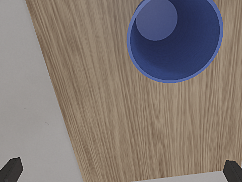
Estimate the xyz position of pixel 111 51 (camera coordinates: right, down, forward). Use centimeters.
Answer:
(-1.3, -5.6, 31.0)

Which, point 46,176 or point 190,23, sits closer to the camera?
point 190,23

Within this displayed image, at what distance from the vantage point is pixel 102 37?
0.988 ft

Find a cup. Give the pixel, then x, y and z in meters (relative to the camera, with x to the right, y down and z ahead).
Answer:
(174, 38), at (0.069, -0.067, 0.281)

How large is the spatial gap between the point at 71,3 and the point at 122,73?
11.6 cm

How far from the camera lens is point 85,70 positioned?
323mm

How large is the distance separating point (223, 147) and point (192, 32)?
9.68 inches

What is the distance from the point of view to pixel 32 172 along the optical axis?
1.368 ft

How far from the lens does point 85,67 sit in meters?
0.321

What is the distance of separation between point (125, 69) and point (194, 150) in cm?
20.4

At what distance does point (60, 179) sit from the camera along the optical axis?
427 mm

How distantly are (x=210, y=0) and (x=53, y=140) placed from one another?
0.320 metres

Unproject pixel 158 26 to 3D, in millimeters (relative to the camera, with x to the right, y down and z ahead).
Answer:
(50, -85, 292)

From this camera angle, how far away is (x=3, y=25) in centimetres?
29.5

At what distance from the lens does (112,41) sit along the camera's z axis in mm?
304

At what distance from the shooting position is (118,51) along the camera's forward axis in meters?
0.311

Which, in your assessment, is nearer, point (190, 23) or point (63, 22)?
point (190, 23)
